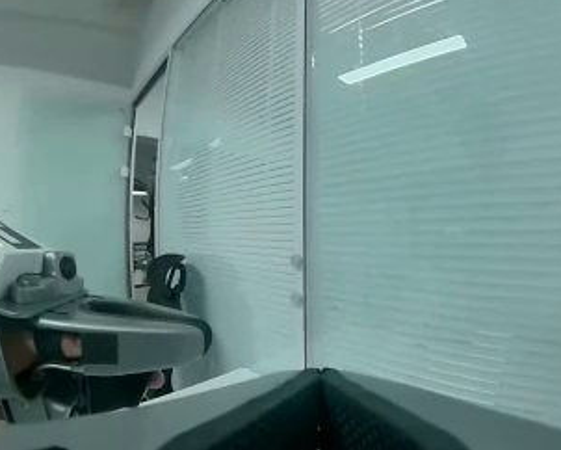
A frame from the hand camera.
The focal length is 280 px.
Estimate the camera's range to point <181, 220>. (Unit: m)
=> 1.3
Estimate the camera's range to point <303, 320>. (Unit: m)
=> 0.7
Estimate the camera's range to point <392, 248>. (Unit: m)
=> 0.5
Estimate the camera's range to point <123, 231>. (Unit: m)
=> 2.2
